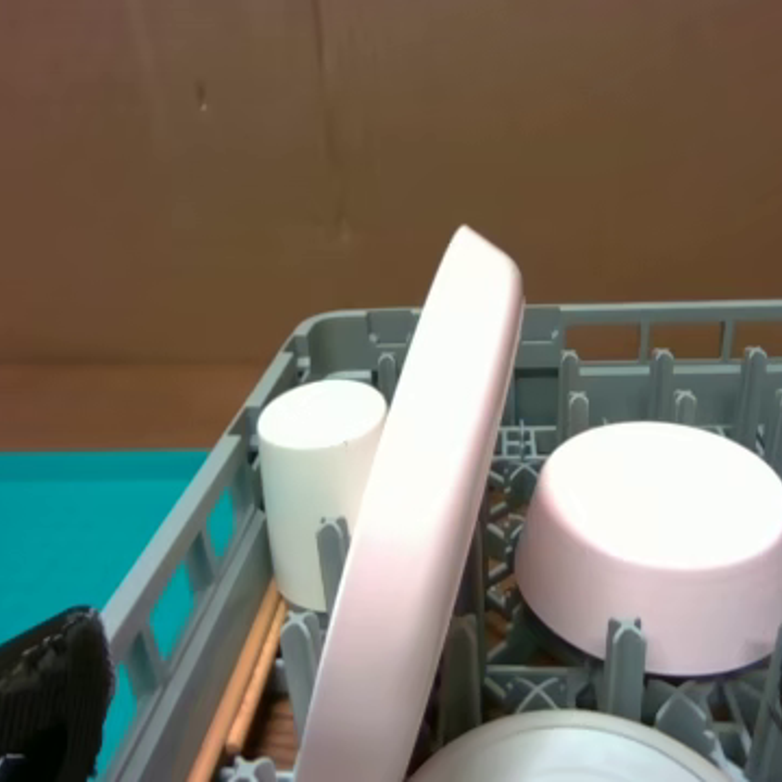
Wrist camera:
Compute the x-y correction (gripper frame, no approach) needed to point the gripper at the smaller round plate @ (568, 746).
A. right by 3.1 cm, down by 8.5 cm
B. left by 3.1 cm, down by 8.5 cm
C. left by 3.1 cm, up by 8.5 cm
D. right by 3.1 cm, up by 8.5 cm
A.
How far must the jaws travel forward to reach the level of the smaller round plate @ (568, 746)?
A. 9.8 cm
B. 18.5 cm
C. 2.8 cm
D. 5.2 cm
D.
